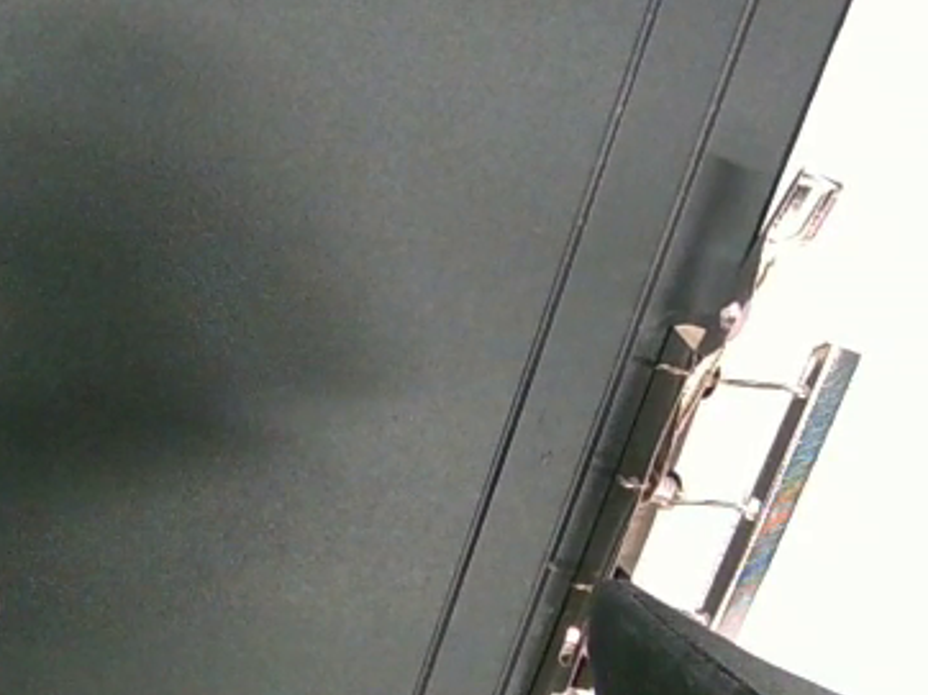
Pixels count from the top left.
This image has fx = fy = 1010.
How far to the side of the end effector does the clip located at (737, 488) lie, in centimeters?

right: 8.6cm

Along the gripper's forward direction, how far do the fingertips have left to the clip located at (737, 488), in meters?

0.044m

